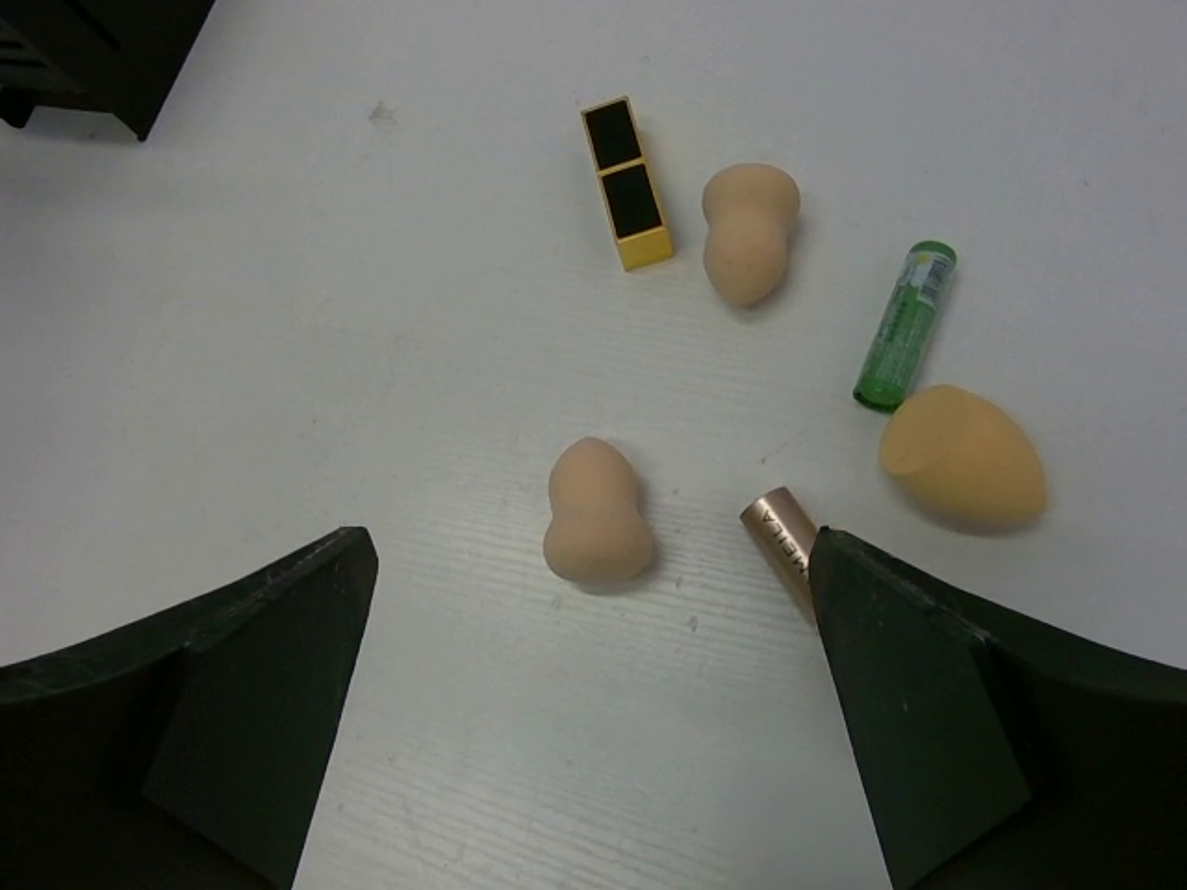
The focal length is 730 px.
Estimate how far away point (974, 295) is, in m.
0.282
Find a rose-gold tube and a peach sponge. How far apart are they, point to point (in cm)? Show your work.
Rose-gold tube: pixel (783, 534), depth ≈ 25.3 cm
Peach sponge: pixel (599, 514), depth ≈ 25.5 cm
Difference across the image ≈ 6.4 cm
Depth difference = 25.5 - 25.3 = 0.2 cm
Total distance = √(difference across the image² + depth difference²) = √(6.4² + 0.2²) = 6.4 cm
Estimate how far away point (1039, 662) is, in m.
0.076
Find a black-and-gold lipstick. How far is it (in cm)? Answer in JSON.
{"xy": [627, 182], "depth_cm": 30.9}
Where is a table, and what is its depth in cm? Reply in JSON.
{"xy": [279, 316], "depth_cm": 35.6}
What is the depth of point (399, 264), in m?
0.349
